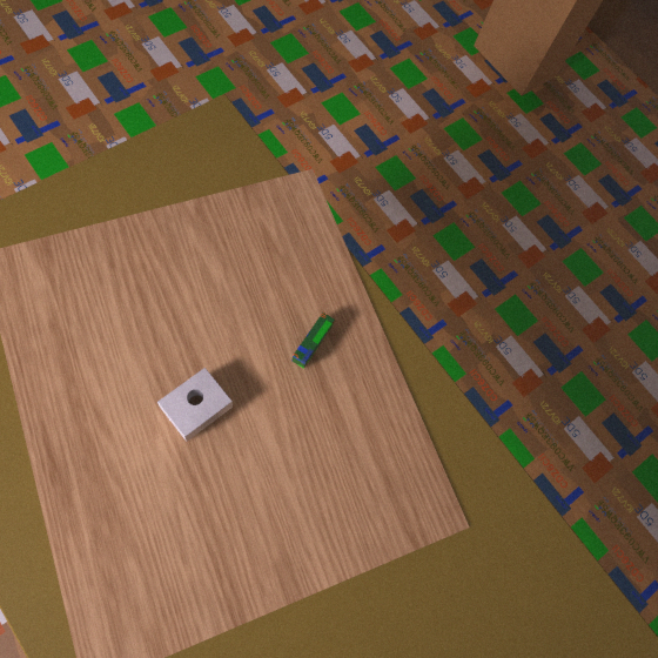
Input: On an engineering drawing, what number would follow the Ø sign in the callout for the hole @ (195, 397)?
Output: about 0.019 m
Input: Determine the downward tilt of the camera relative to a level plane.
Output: about 67 degrees
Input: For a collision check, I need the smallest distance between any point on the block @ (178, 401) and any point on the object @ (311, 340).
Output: about 0.092 m
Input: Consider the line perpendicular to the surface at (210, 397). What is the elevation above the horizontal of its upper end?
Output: about 90 degrees
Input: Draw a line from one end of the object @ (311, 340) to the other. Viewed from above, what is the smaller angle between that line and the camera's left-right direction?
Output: about 58 degrees
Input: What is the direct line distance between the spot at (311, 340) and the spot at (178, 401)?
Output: about 0.174 m
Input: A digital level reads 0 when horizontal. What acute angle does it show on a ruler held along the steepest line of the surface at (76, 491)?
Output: about 0 degrees
